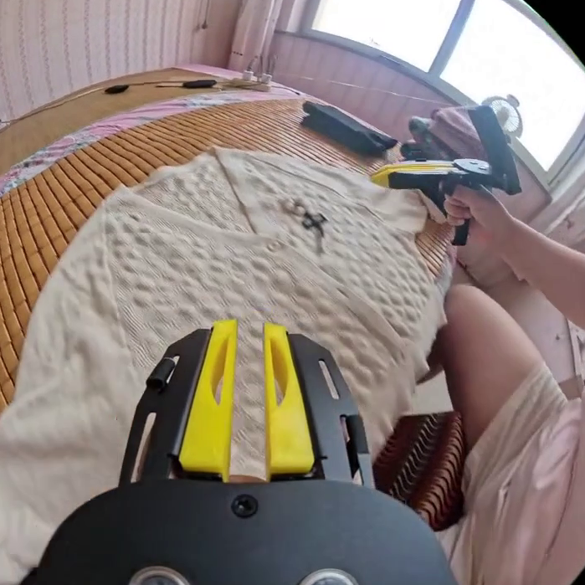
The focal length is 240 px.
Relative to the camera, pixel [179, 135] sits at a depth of 48.0 centimetres.
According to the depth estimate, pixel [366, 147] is 64.8 centimetres from the camera.
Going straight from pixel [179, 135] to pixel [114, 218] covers 34.5 centimetres.
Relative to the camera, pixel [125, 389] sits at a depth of 17.4 centimetres.
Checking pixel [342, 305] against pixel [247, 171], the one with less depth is pixel [342, 305].
